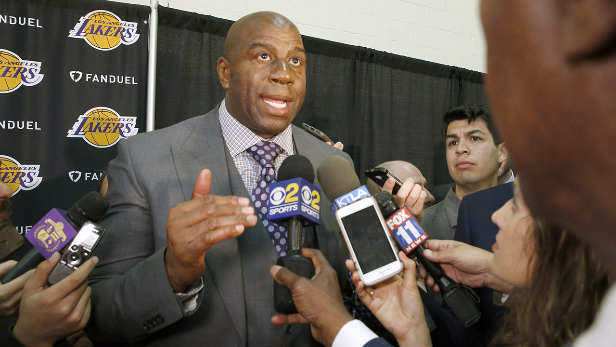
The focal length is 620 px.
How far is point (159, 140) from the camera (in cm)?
114.1
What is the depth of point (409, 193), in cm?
109.2
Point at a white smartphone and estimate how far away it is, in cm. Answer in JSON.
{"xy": [368, 241], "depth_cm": 93.9}
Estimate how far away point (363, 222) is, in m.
0.945
